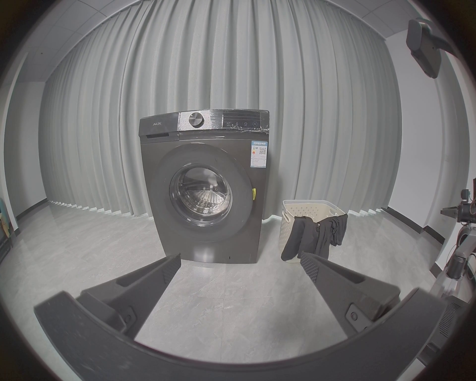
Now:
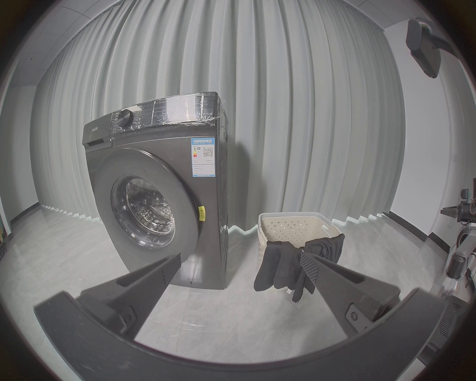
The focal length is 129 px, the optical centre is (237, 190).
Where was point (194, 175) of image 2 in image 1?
[251, 166]
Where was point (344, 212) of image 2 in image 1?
[346, 206]
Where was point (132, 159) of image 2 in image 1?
[204, 151]
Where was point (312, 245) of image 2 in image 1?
[324, 221]
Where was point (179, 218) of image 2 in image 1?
[238, 197]
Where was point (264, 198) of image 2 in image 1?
[280, 190]
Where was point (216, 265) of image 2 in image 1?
[255, 238]
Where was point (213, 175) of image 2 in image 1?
[264, 166]
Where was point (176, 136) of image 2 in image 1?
[241, 138]
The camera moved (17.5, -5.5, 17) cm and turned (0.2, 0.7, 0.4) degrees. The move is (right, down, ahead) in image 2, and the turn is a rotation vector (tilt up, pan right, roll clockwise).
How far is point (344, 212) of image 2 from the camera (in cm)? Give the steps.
Same point in image 1: (346, 206)
Lens distortion: too large to triangulate
Depth ~ 107.1 cm
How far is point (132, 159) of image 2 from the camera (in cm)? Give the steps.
Same point in image 1: (204, 151)
Lens distortion: too large to triangulate
Depth ~ 31.0 cm
